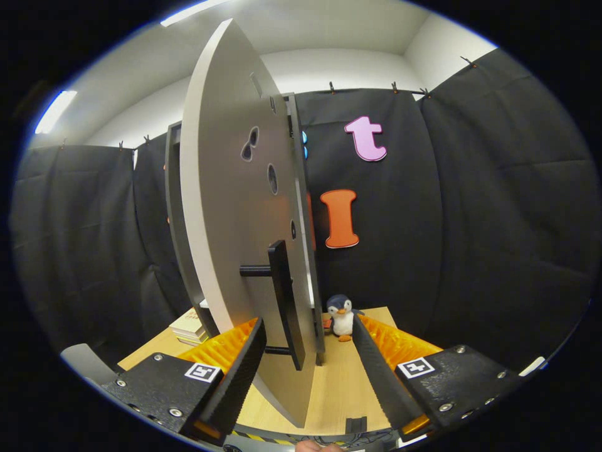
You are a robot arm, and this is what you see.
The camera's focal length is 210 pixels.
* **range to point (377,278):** 90 centimetres
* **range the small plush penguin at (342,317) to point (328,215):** 50 centimetres
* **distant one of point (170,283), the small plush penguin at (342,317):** point (170,283)
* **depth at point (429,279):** 83 centimetres
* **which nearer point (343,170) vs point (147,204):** point (343,170)
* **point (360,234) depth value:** 89 centimetres
